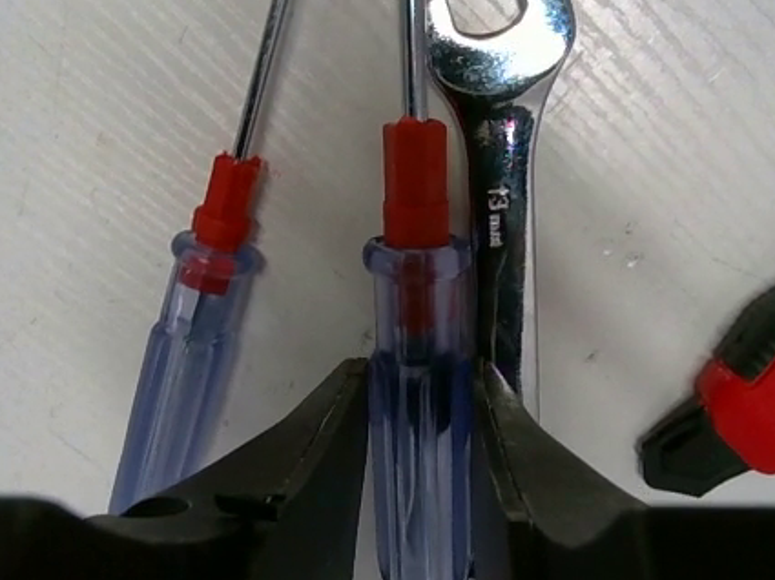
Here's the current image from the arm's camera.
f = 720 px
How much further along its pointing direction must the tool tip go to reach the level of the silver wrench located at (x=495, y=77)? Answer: The forward distance from the fingertips along the approach axis to the silver wrench located at (x=495, y=77) is 37 mm.
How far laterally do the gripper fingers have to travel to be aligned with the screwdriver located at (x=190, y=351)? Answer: Relative to the jaws, the side-to-side position of the screwdriver located at (x=190, y=351) is 46 mm left.
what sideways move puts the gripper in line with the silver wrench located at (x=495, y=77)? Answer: Taken left-right from the claw, the silver wrench located at (x=495, y=77) is located 15 mm right.
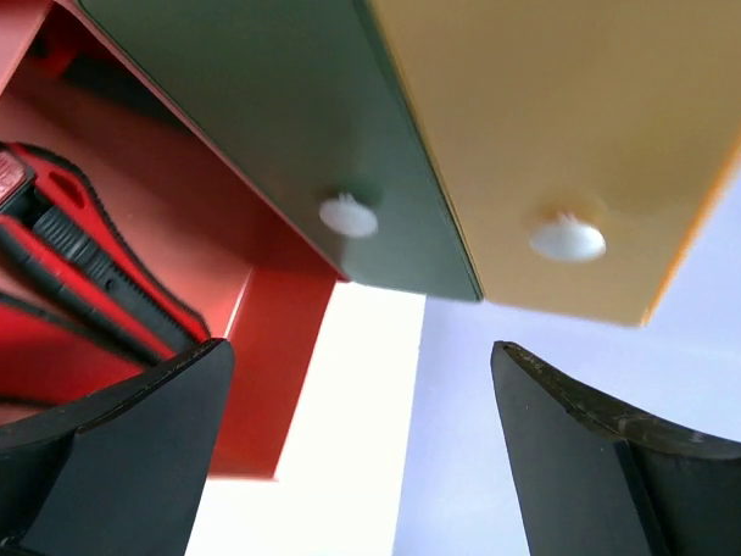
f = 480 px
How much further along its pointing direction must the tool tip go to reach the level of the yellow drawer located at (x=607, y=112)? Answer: The forward distance from the fingertips along the approach axis to the yellow drawer located at (x=607, y=112) is 13 mm.
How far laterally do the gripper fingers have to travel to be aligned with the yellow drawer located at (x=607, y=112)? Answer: Relative to the jaws, the side-to-side position of the yellow drawer located at (x=607, y=112) is 54 mm right.
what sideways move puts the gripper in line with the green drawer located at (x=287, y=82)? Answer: Taken left-right from the claw, the green drawer located at (x=287, y=82) is located 17 mm left.
